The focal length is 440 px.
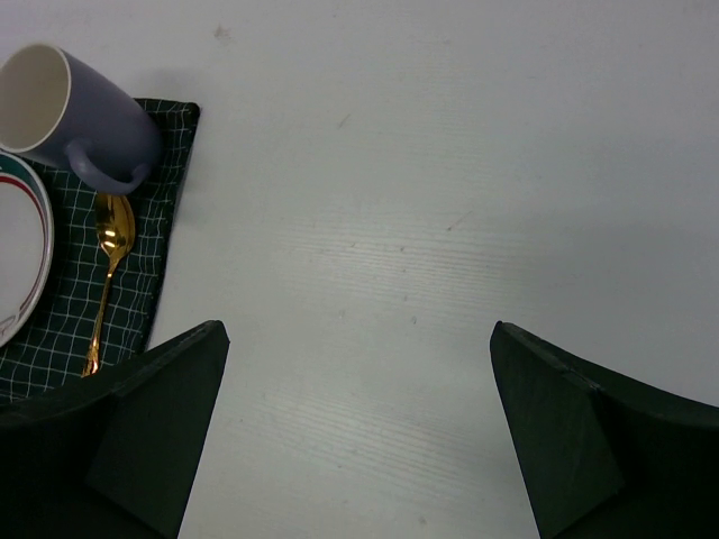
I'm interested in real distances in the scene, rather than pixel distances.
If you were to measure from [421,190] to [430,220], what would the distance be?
0.023 metres

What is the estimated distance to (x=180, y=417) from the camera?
11.2 cm

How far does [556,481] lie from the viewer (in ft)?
0.323

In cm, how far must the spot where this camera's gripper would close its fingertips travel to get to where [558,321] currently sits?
18.2

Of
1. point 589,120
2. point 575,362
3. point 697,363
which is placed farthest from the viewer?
point 589,120

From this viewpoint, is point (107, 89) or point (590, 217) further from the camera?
point (107, 89)

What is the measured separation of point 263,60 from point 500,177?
8.75 inches

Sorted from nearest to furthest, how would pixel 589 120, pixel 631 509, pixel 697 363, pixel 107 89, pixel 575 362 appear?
pixel 631 509, pixel 575 362, pixel 697 363, pixel 589 120, pixel 107 89

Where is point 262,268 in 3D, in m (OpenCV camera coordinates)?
(-0.072, 0.001, 0.345)

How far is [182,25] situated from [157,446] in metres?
0.418

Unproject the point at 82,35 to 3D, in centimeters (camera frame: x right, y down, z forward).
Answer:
(-27.4, -23.3, 43.8)

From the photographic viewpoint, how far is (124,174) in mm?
356

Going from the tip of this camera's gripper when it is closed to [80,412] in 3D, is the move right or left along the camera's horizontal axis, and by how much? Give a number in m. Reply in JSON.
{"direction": "left", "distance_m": 0.046}

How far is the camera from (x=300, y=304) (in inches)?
13.04

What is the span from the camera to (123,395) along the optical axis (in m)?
0.086

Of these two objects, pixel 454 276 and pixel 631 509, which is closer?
pixel 631 509

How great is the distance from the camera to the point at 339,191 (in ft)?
1.098

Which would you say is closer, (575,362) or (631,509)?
(631,509)

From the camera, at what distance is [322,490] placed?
1.008 feet

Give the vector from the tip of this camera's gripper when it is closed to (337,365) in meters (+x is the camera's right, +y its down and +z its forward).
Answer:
(-0.013, 0.049, 0.167)

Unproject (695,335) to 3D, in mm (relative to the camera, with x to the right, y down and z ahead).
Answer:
(199, 39, 255)

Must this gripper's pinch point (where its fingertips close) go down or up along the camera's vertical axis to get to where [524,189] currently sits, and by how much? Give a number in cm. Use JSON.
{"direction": "up", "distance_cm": 7.3}

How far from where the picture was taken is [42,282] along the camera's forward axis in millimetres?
380

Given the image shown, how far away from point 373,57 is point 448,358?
234mm

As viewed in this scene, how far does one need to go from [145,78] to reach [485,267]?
13.83 inches

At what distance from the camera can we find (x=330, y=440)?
1.018ft

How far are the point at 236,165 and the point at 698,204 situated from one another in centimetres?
32.5
